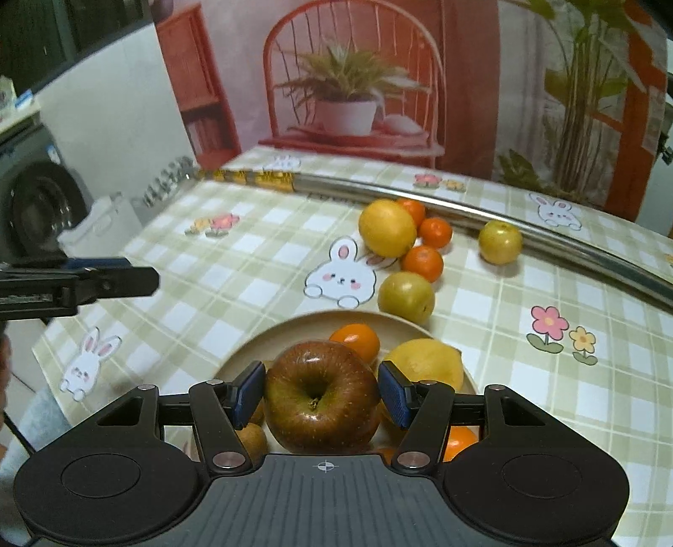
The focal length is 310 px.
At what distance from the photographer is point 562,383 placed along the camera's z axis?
19.3 centimetres

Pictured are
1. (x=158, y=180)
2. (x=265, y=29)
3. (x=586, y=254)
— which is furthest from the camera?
(x=158, y=180)

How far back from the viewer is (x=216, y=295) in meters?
0.323

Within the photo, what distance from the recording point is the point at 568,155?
17.61 inches

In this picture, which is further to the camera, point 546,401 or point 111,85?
point 111,85

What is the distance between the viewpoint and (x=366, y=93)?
565 millimetres

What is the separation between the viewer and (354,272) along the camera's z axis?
1.037 ft

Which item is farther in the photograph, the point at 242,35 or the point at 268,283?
the point at 242,35

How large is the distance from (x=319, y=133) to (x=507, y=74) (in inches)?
17.88

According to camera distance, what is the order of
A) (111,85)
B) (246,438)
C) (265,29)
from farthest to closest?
(111,85) → (265,29) → (246,438)

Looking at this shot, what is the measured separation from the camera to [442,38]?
0.409m

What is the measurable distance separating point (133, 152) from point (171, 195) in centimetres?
87.0

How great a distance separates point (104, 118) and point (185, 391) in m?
1.402

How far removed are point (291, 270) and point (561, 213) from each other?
38.5 cm

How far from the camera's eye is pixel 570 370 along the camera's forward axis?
19.8 cm

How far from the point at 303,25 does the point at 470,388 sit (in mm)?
710

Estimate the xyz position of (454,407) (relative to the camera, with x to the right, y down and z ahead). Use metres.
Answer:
(0.040, 0.035, 0.086)

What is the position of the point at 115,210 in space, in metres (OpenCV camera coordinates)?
(-0.810, -0.325, 0.999)

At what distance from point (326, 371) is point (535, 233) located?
293 mm

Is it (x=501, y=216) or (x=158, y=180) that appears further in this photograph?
(x=158, y=180)

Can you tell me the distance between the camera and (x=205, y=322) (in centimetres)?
29.9

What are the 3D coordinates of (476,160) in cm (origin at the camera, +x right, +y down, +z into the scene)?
(33.1, -28.7, 57.6)

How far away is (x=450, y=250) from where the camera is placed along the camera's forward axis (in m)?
0.318
